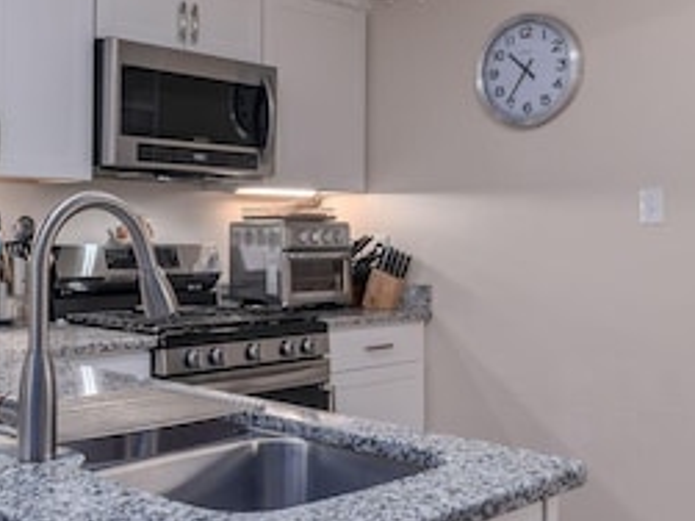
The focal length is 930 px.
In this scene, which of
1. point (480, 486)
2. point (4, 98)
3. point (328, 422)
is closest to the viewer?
point (480, 486)

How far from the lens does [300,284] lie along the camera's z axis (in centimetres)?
337

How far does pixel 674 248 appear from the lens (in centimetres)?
316

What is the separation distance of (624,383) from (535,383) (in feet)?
1.03

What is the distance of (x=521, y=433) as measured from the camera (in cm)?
351

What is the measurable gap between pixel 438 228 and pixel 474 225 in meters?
0.16

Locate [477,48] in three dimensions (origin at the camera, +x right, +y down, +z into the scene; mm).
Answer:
(473, -798, 3593)

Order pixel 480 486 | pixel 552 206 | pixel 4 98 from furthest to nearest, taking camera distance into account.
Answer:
pixel 552 206, pixel 4 98, pixel 480 486

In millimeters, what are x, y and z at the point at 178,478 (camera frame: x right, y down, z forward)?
(-243, 309, 1319)

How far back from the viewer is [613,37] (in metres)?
3.28

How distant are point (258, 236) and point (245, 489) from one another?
2046mm

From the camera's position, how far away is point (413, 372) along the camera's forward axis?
3677mm

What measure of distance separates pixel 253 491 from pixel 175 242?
2.21 m

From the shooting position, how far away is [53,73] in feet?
9.05

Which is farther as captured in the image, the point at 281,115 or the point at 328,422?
the point at 281,115

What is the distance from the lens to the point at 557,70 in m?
3.38

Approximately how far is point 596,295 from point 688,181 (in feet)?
1.57

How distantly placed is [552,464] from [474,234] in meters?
2.39

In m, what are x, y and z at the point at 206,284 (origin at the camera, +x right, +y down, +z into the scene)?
(-0.54, 0.09, 3.47)

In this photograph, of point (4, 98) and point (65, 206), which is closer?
point (65, 206)

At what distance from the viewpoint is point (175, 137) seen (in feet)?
10.0

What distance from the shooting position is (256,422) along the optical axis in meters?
1.48

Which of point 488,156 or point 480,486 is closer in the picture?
point 480,486
